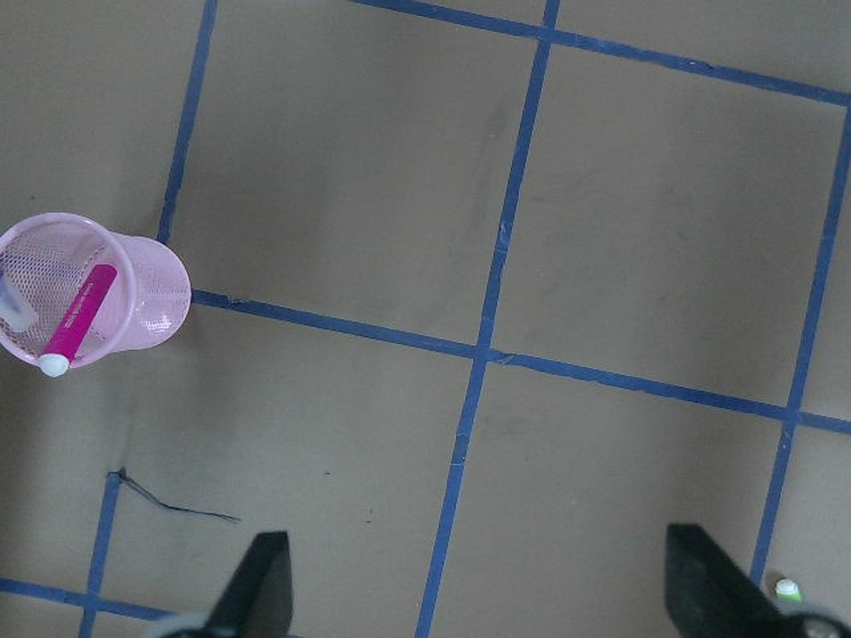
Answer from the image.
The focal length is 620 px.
### Which way should you move, and how far in each direction, so you point directly at the pink pen near (63,346)? (Unit: mm) Answer in JSON. Use signs: + is right and up.
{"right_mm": -218, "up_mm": 24}

### Would moving the gripper 80 mm in its pointing direction leave it still before the pink pen near (63,346)? Answer in JSON.
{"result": true}

